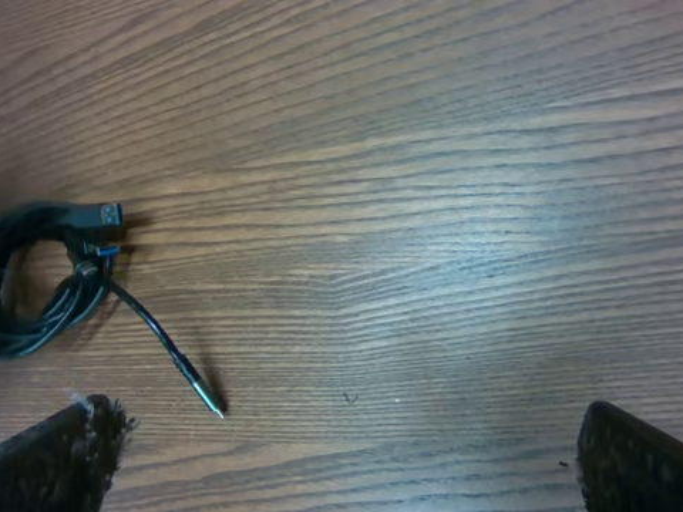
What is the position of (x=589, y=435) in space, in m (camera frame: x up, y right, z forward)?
(-0.036, 0.050, 0.090)

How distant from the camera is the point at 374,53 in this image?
0.263 metres

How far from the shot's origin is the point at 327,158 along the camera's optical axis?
0.875 ft

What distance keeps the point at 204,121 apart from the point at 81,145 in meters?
0.100

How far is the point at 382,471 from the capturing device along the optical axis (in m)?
0.242

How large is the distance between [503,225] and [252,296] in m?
0.147

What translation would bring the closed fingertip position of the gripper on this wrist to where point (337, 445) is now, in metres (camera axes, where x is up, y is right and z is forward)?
(-0.069, -0.005, 0.156)

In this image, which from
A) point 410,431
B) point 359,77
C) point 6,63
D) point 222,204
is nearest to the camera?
point 410,431

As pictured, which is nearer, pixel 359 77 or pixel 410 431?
pixel 410 431

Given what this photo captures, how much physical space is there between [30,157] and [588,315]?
0.382m

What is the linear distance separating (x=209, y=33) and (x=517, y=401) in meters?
0.287

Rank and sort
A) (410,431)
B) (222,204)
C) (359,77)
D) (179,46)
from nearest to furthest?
(410,431)
(359,77)
(222,204)
(179,46)

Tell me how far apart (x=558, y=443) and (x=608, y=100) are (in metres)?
0.169

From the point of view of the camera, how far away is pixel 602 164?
0.721ft

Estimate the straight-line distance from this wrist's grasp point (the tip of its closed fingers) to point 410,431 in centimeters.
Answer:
15.9

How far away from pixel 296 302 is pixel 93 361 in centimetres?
15.1

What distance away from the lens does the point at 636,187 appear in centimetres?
21.4

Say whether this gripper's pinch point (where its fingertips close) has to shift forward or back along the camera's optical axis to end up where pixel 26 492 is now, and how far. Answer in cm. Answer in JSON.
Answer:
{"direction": "back", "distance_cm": 2.7}

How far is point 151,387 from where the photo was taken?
0.293 metres

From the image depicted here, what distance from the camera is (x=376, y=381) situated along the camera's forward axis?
0.247m

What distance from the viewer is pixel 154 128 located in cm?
30.9

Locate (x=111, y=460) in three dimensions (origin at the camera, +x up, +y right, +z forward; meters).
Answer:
(-0.040, -0.045, 0.091)

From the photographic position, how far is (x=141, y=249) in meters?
0.304

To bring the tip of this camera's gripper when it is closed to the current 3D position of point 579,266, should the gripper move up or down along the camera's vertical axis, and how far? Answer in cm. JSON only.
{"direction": "up", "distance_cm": 2.9}

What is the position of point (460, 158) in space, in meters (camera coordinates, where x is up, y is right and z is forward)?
(0.052, 0.063, 0.242)

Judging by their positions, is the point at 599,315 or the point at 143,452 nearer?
the point at 599,315
